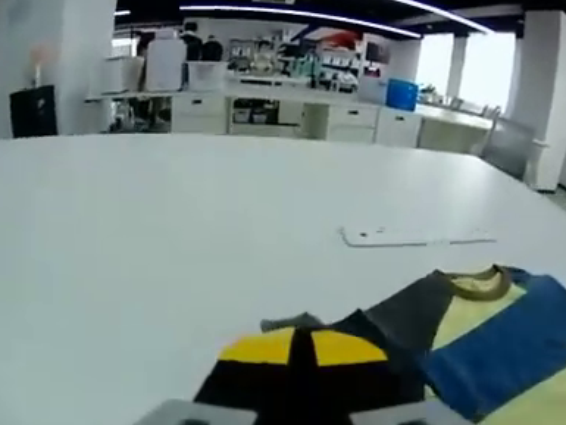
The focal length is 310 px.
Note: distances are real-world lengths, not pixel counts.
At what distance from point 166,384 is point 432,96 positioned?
19.380 ft

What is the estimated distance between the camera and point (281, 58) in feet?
17.906

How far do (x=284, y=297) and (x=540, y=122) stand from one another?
4524mm

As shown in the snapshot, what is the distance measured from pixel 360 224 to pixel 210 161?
39.9cm

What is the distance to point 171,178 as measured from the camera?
60.6 centimetres

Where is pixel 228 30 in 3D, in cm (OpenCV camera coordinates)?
(-116.9, -373.5, 554.2)

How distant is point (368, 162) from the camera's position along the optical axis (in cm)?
81.1

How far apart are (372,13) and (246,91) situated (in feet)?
16.987

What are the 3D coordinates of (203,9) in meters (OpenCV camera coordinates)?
(-1.708, -4.168, 5.284)

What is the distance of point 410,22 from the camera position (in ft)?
18.206

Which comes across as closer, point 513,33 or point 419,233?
point 419,233

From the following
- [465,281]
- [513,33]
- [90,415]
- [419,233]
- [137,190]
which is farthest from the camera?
[513,33]

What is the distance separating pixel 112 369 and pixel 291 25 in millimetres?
6728

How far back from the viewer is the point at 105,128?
2.361m

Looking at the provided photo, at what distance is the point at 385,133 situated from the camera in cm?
234.8

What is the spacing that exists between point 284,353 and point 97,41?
10.125 ft

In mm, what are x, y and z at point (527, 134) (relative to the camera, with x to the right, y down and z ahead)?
(2189, -682, 2086)

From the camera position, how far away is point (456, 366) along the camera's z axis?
235mm

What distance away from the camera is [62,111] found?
1.841m

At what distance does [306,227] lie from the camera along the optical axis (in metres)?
0.476

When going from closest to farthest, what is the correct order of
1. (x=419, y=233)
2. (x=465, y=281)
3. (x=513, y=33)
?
(x=465, y=281), (x=419, y=233), (x=513, y=33)

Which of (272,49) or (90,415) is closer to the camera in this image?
(90,415)

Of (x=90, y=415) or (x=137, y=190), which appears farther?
(x=137, y=190)
